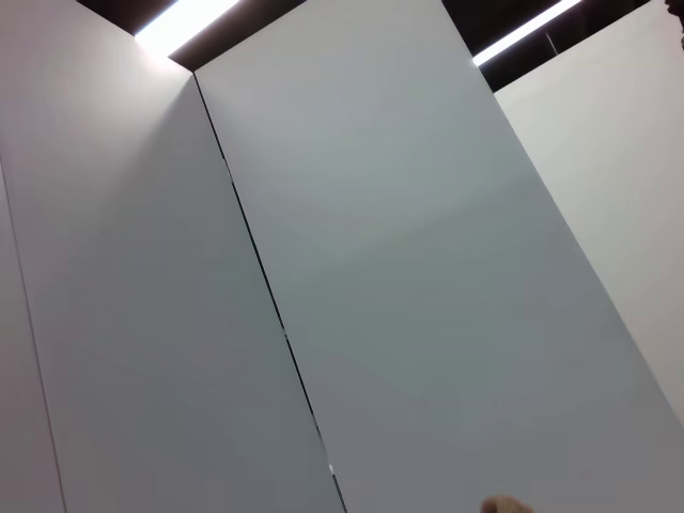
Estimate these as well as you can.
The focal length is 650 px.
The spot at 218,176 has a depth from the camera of 103.2 cm.
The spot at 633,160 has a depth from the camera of 256.4 cm.
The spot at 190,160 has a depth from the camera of 97.8 cm.
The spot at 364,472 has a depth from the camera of 88.1 cm.
